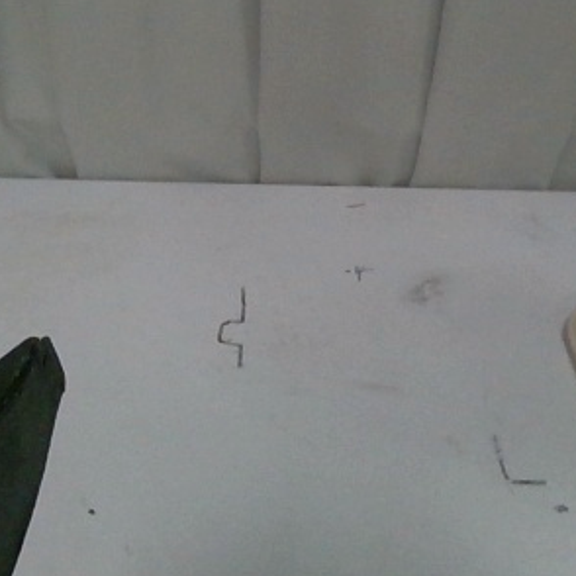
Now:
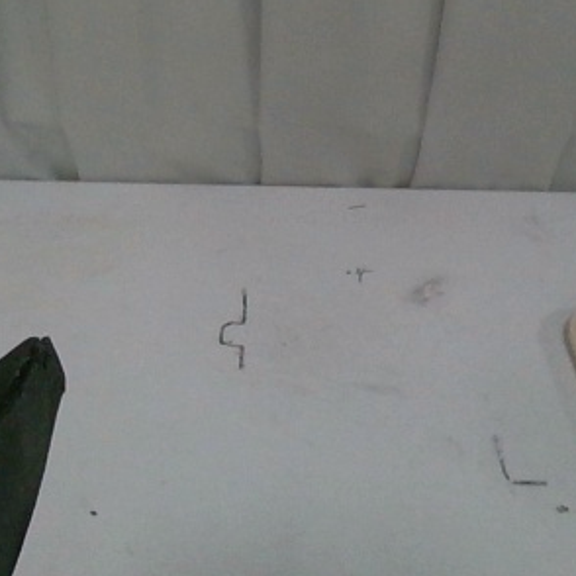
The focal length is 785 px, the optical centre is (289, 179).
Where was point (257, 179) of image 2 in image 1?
[256, 177]
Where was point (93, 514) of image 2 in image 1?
[91, 513]
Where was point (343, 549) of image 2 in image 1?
[342, 548]
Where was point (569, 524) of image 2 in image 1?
[568, 523]
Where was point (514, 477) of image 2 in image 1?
[513, 476]
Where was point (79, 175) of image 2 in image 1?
[77, 172]
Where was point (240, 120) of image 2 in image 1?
[239, 118]
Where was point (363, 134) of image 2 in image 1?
[362, 132]
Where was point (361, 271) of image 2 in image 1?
[360, 269]
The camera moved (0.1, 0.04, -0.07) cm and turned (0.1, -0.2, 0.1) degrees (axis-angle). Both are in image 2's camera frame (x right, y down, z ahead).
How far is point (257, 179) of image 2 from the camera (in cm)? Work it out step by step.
Same point in image 1: (256, 177)
Lens distortion: small
Without the rotation = (256, 177) rotated by (-0.1, 0.2, -0.1) degrees = (259, 178)
Shift in x = 259 - 257 = 2 px, too small to triangulate
Depth: about 61.0 cm
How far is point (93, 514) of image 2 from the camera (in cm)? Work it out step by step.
Same point in image 1: (91, 513)
Lens distortion: small
Without the rotation = (91, 513) rotated by (-0.1, 0.2, -0.1) degrees = (94, 515)
Shift in x = 94 - 93 = 1 px, too small to triangulate
Depth: about 36.7 cm
